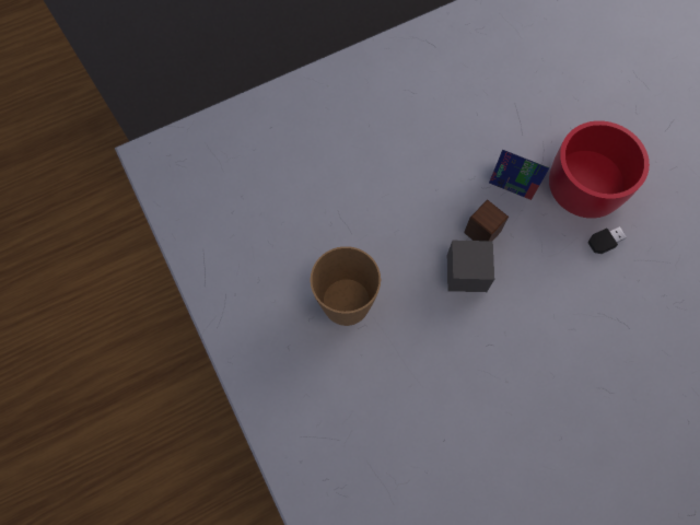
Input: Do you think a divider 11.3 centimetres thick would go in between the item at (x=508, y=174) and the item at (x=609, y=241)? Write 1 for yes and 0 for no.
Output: 0
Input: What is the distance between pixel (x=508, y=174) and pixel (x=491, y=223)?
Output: 5.8 centimetres
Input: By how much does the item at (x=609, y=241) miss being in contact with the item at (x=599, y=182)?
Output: 1.3 centimetres
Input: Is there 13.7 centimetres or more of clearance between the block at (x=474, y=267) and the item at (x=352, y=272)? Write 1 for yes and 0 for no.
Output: 0
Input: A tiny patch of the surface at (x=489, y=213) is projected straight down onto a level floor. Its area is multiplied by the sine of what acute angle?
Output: 90°
